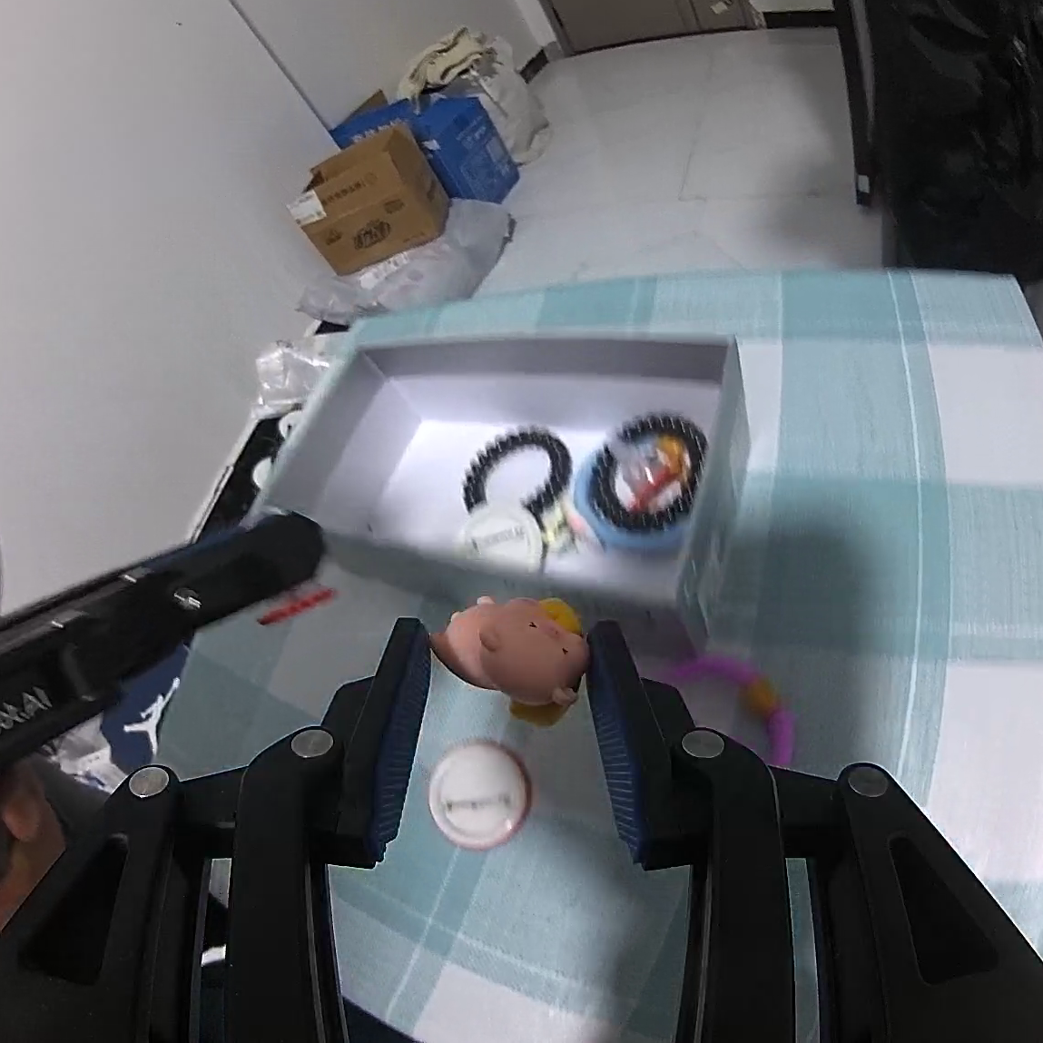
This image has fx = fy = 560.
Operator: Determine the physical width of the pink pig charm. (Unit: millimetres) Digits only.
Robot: 20
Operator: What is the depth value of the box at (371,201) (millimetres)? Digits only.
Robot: 967
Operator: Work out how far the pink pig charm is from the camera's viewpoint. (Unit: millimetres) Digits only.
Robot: 108
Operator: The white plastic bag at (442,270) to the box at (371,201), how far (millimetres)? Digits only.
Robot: 206
